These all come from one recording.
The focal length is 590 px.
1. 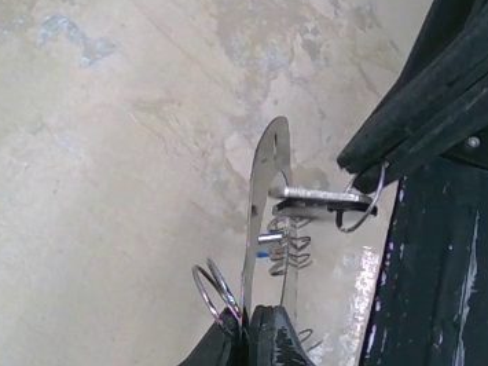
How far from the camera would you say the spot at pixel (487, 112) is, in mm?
Approx. 113 millimeters.
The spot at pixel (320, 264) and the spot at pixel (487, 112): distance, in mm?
Approx. 299 millimeters.
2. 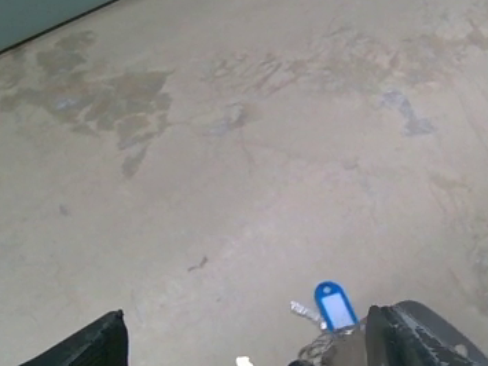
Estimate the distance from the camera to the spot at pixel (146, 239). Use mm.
Approx. 442 millimeters.
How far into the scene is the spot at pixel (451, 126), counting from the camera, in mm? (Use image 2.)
Approx. 513 millimeters.
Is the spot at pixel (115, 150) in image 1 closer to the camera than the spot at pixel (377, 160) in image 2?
Yes.
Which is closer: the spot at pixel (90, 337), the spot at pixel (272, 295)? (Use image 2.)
The spot at pixel (90, 337).
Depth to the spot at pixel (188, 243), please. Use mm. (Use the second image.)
Approx. 441 millimeters.
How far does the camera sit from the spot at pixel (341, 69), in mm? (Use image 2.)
Approx. 549 millimeters.
